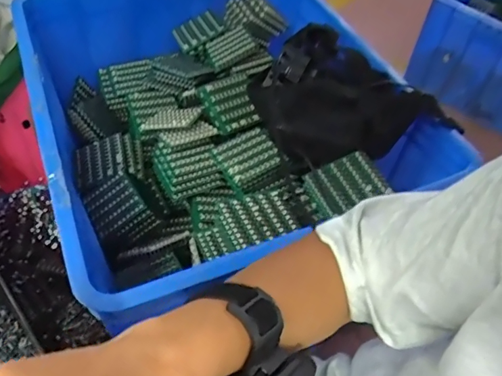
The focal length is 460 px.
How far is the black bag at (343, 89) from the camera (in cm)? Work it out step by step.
Edges: (248, 86), (463, 131)
Physical span ≈ 29.4 cm
Span in the image = √((463 − 248)² + (131 − 86)²) = 220 px
Depth = focal length × physical span ÷ span in the image = 460 × 29.4 ÷ 220 = 61.5 cm
